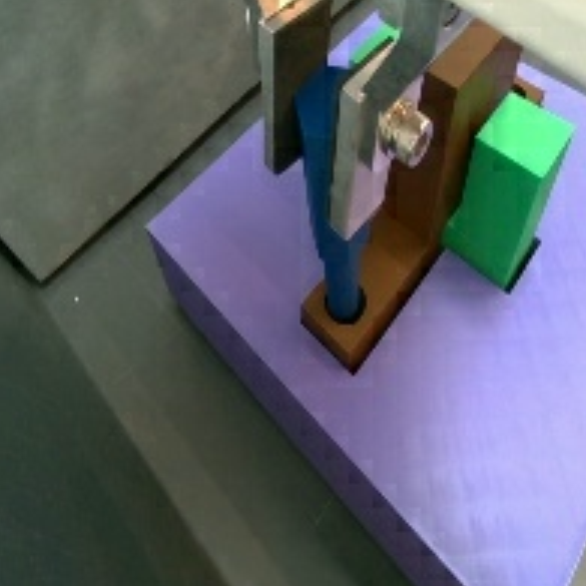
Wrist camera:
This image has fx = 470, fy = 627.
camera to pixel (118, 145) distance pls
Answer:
It's roughly 33.8 centimetres from the lens.
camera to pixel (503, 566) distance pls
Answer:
It's roughly 17.4 centimetres from the lens.
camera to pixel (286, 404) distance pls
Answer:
It's roughly 22.8 centimetres from the lens.
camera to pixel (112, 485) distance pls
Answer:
It's roughly 21.0 centimetres from the lens.
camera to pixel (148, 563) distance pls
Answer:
It's roughly 18.7 centimetres from the lens.
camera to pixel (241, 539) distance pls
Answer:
It's roughly 23.8 centimetres from the lens.
